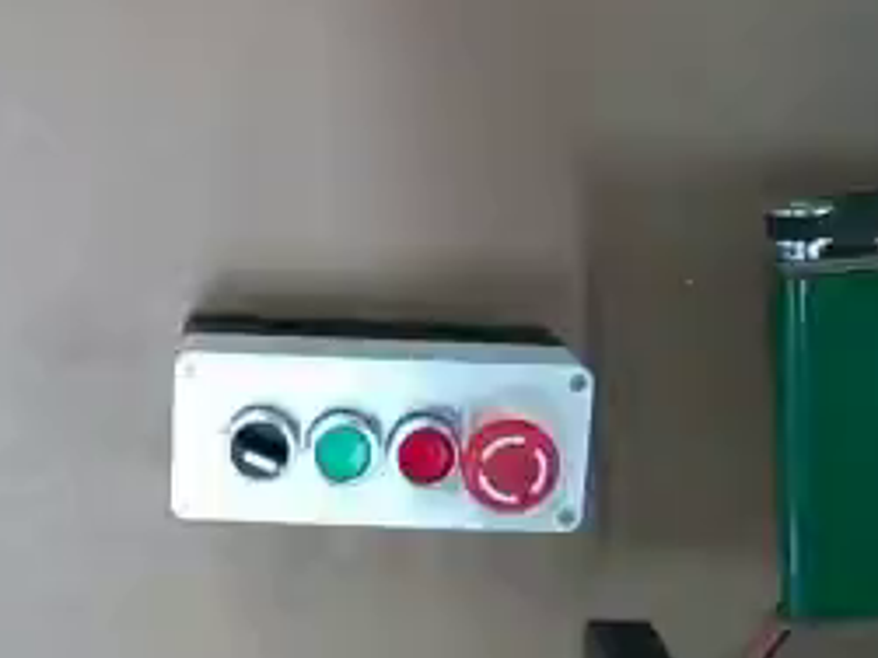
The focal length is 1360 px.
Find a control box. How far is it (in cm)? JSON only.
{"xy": [383, 432], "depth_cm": 54.9}
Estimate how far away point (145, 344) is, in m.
0.61
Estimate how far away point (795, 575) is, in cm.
57.3
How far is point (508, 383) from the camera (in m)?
0.55
